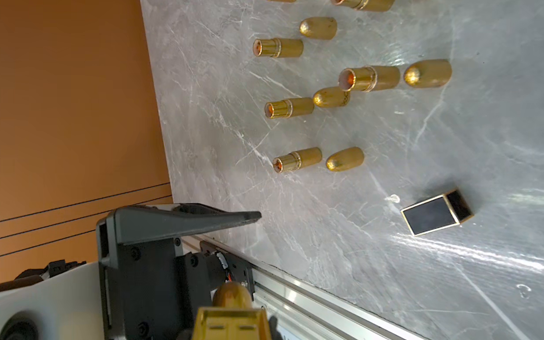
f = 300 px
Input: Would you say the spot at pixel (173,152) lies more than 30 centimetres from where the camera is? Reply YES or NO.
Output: YES
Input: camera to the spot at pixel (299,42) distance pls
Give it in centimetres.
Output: The depth is 34.3 centimetres.
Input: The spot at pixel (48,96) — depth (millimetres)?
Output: Roughly 636 millimetres from the viewpoint.
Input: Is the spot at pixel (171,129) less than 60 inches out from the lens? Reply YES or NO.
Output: YES
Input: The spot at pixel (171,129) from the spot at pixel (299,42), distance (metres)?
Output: It comes to 0.467 metres.
